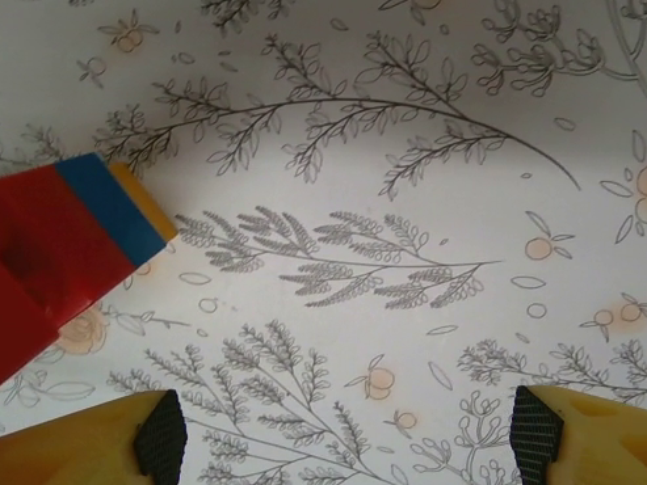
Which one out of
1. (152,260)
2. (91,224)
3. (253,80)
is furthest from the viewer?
(152,260)

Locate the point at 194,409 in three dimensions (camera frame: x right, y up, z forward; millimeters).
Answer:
(-50, -65, 206)

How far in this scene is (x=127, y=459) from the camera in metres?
0.08

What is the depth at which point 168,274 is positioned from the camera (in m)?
0.19

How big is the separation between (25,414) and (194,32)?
169mm

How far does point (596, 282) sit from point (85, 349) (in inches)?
7.46

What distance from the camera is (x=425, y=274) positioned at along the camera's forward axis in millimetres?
177

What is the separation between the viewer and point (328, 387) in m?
0.20

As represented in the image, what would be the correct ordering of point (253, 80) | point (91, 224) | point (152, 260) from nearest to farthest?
point (91, 224), point (253, 80), point (152, 260)

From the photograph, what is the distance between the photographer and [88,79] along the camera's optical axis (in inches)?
6.67

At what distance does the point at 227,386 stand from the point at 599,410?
0.486ft

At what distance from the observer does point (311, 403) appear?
0.652 feet

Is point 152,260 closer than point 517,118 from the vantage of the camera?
No

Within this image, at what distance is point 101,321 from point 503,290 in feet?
0.49

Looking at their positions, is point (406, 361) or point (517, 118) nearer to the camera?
point (517, 118)

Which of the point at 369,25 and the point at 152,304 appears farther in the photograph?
the point at 152,304

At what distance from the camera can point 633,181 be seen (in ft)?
0.52

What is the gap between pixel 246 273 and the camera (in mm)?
185

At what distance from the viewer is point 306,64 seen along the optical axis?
160 mm

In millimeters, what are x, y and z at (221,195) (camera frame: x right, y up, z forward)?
(-35, 16, 177)

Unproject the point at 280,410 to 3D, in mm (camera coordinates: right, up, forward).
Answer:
(-17, -65, 202)

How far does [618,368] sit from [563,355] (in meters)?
0.02
